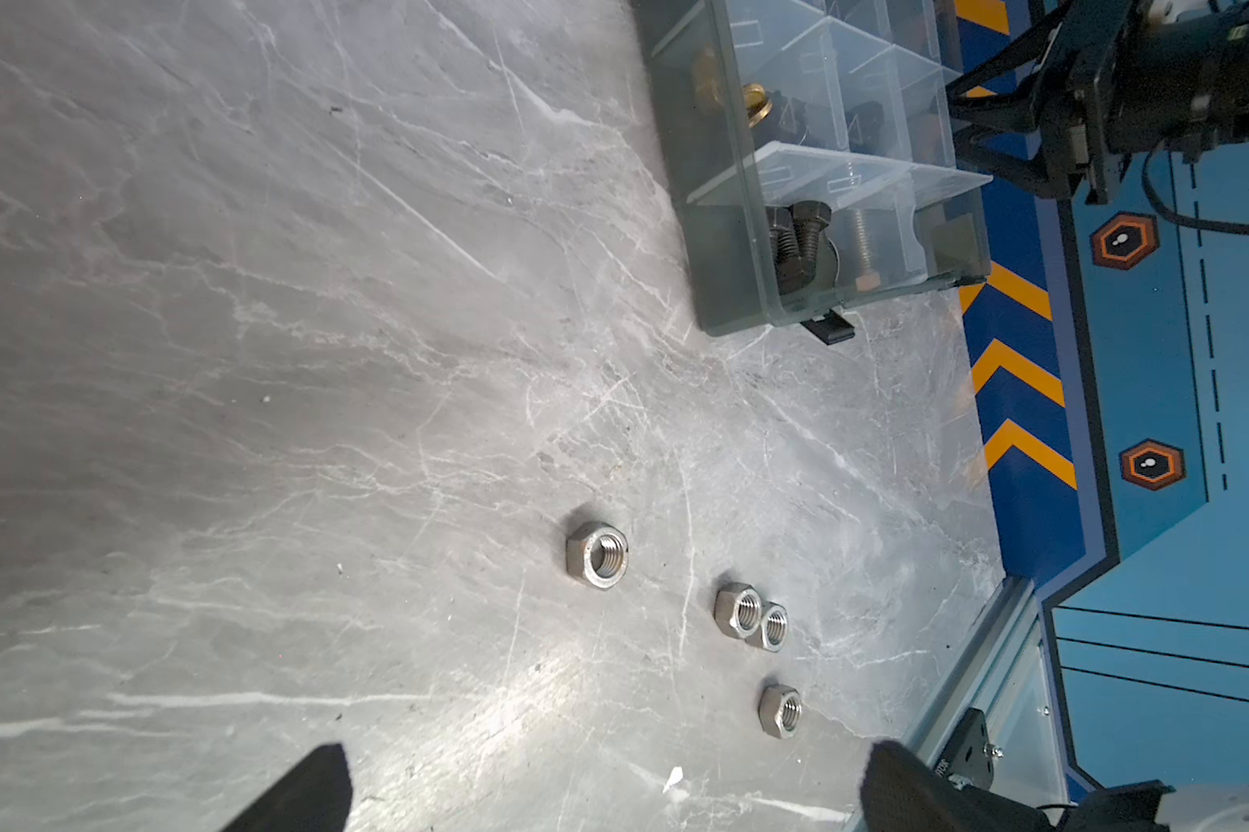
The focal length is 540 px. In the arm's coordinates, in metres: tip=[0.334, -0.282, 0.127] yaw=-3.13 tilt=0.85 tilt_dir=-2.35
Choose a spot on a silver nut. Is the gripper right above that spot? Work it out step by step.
Silver nut: at (599, 546)
Spot straight below the gripper: (409, 658)
Error right in the picture ~ 0.076 m
Error up in the picture ~ 0.033 m
Picture right, in the arm's axes = (cos(yaw), sin(yaw)) = (cos(-3.13), sin(-3.13)) = (-1.000, -0.012)
Picture up, in the arm's axes = (-sin(yaw), cos(yaw)) = (0.012, -1.000)
Move = error right * picture right + error up * picture up = 0.076 * (-1.000, -0.012) + 0.033 * (0.012, -1.000) = (-0.076, -0.034) m
New position = tip + move = (0.334, -0.282) + (-0.076, -0.034) = (0.258, -0.316) m
Length of the move = sqrt((-0.076)**2 + (-0.034)**2) = 0.083 m
Lined up (within 0.02 m)? 0.083 >= 0.02, so no
